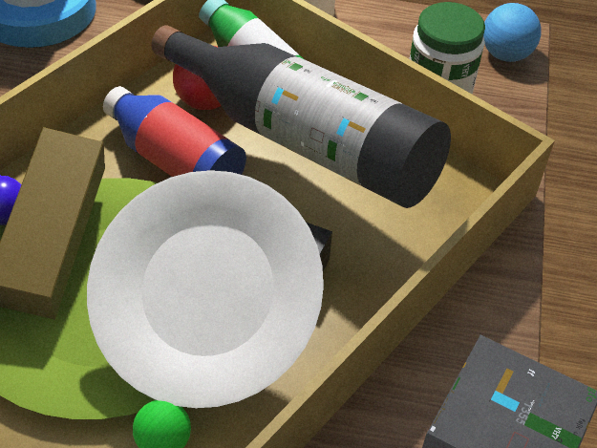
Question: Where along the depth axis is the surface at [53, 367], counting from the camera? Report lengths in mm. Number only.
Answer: 771

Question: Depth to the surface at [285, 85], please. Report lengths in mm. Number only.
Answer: 817

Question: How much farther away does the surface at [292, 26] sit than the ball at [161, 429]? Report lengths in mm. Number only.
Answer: 296

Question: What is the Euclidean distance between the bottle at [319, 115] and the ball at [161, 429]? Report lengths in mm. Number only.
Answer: 279

